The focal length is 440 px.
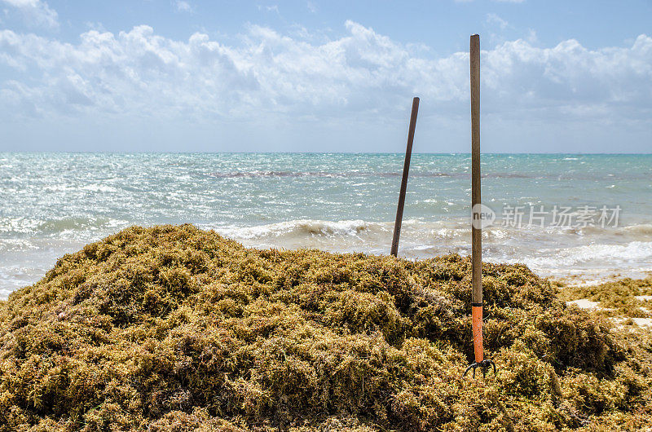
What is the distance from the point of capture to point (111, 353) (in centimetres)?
369

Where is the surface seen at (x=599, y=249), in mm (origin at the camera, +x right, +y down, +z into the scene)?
(7644, 923, 12242)

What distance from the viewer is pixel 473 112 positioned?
12.1 ft

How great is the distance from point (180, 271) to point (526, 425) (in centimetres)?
361

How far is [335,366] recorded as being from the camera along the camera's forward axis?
356 centimetres

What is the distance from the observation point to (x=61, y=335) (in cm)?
391

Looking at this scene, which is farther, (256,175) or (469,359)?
(256,175)

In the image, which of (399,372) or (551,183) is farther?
(551,183)

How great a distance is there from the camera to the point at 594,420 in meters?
3.69

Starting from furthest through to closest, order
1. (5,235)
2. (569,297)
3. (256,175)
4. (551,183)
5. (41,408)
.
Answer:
1. (256,175)
2. (551,183)
3. (5,235)
4. (569,297)
5. (41,408)

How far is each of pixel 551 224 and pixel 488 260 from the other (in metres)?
6.81

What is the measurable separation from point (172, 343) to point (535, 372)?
3212 mm

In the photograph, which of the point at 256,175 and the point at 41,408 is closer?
the point at 41,408

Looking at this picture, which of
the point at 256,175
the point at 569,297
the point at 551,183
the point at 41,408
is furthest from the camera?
the point at 256,175

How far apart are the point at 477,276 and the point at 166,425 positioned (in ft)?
9.22

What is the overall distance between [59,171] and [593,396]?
4846 centimetres

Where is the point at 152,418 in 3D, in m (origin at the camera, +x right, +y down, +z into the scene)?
(-1.30, 1.52, 3.29)

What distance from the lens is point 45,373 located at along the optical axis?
350 cm

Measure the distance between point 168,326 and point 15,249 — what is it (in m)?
10.3

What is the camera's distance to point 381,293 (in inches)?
180

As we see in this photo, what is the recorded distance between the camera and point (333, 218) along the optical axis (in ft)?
56.9

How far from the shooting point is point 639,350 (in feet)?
15.9

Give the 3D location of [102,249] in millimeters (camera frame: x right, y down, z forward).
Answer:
(-2928, 432, 5730)
